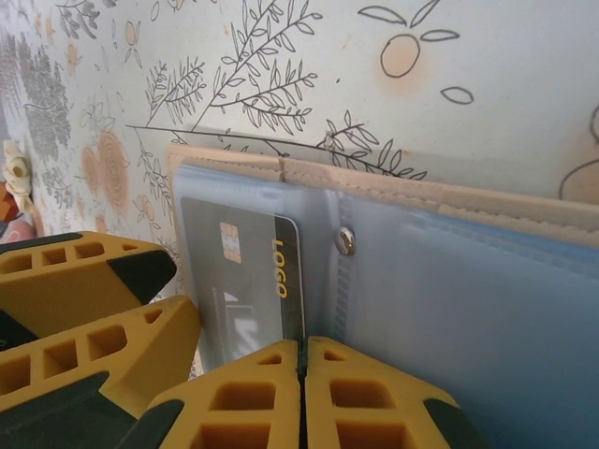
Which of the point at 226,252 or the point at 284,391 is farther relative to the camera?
the point at 226,252

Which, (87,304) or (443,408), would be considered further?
(87,304)

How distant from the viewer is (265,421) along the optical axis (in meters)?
0.058

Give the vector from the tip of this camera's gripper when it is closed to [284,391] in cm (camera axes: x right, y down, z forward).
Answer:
(-0.4, -0.4, -2.7)

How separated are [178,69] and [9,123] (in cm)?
42.2

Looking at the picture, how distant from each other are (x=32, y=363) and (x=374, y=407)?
9.0cm

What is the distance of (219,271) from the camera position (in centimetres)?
11.1

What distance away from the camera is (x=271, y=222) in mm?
88

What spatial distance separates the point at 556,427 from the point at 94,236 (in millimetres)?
160

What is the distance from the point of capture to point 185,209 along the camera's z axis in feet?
0.384

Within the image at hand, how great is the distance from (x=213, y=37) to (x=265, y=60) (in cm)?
2.7

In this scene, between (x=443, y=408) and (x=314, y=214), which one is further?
(x=314, y=214)

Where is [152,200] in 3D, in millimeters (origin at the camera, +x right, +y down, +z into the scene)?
(-70, -11, 172)

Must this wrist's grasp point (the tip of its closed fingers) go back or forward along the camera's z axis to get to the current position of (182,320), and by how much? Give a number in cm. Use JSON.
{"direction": "forward", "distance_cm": 2.8}

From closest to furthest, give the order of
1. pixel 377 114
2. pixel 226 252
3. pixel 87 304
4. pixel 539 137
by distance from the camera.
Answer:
pixel 539 137 → pixel 377 114 → pixel 226 252 → pixel 87 304

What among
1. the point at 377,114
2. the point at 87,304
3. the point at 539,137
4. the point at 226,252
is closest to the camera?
the point at 539,137

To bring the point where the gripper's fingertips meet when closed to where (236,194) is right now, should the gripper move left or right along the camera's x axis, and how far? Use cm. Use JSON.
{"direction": "left", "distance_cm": 1.7}

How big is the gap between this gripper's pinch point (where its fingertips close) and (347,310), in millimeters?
19

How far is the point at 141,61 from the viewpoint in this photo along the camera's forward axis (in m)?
0.153

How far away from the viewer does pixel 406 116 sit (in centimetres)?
7.3

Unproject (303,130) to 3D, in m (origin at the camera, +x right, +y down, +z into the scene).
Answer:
(0.001, -0.024, 0.094)

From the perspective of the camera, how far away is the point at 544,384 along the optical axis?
0.197 feet

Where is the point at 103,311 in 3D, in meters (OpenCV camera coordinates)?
(-0.080, 0.036, 0.148)

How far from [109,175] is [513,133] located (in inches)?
8.20

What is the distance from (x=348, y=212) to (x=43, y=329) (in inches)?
5.08

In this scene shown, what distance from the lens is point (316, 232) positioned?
85 millimetres

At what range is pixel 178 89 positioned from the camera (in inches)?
5.34
